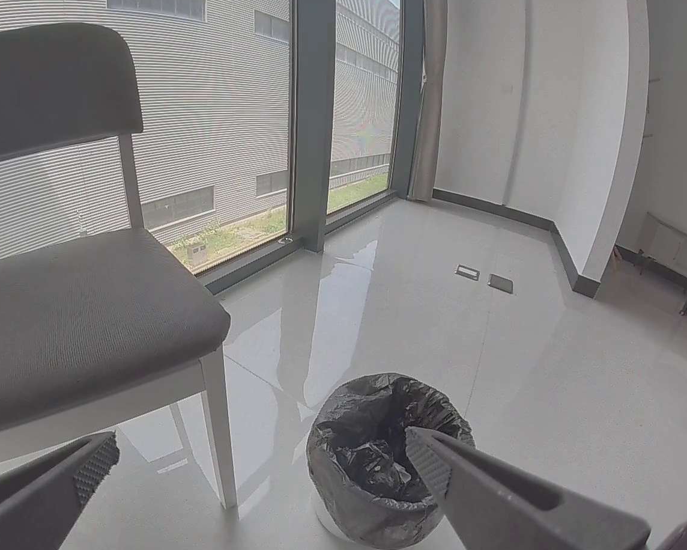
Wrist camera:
Who's closer to the camera, the surface at [354, 279] or the surface at [378, 125]? Answer: the surface at [354, 279]
Who's closer to the camera, the surface at [164, 343] or the surface at [188, 220]? Answer: the surface at [164, 343]
Who's closer to the camera, the surface at [203, 443] or the surface at [361, 168]? Answer: the surface at [203, 443]
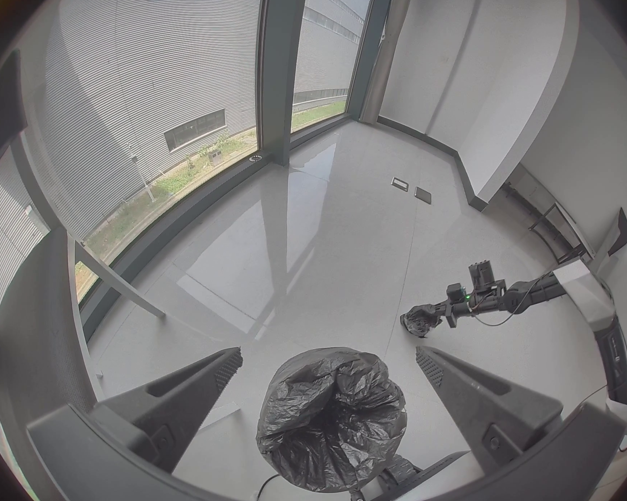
Who's closer to the camera, the surface at [228, 412] or the surface at [229, 395]? Answer: the surface at [228, 412]
Who's closer to the camera, the surface at [221, 339] or the surface at [277, 138]? Answer: the surface at [221, 339]
Who's closer to the camera, the surface at [316, 90] or the surface at [226, 106]? Answer: the surface at [226, 106]
